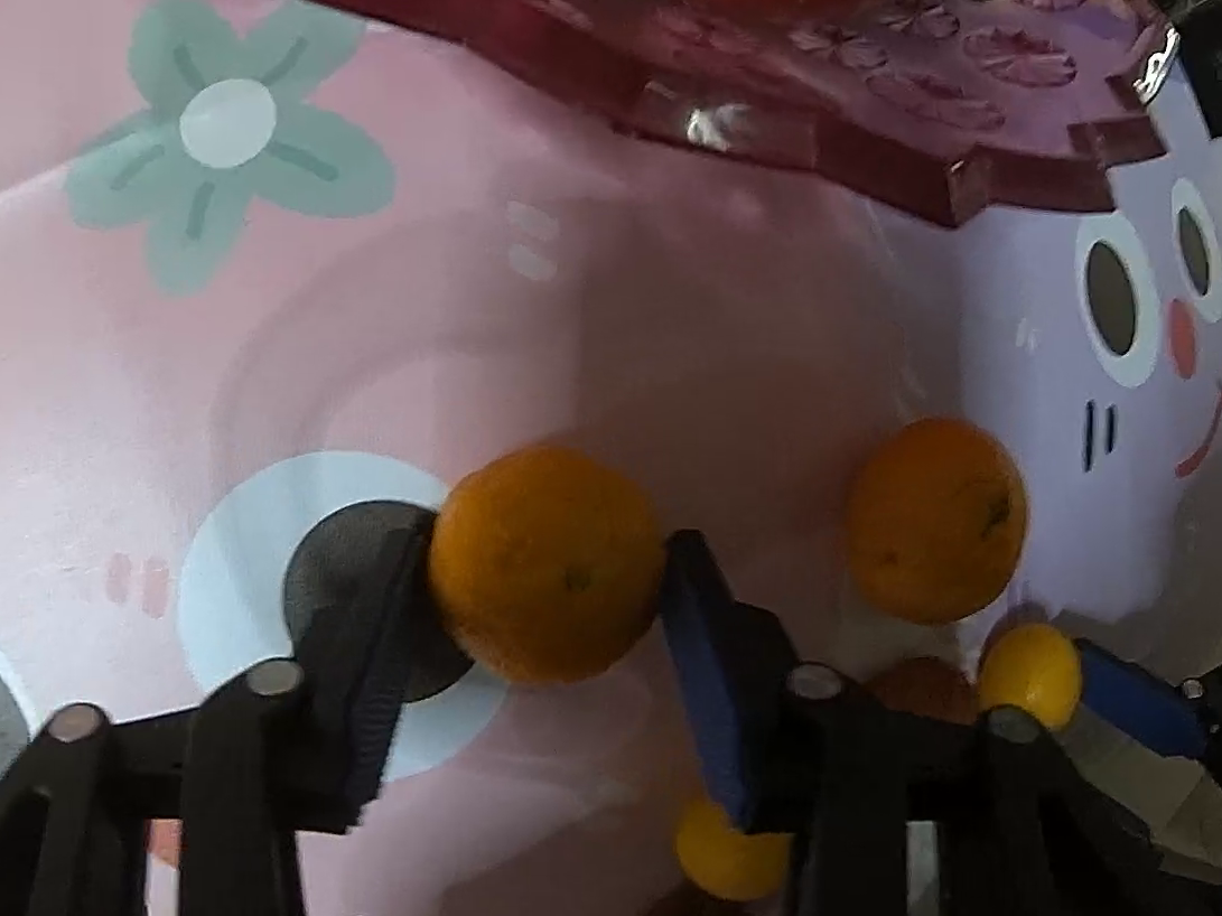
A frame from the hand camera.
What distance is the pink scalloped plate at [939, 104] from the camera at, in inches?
4.0 inches
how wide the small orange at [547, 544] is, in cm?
3.8 centimetres
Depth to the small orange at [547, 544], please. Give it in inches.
4.1 inches
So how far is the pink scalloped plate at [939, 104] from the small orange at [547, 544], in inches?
4.1 inches
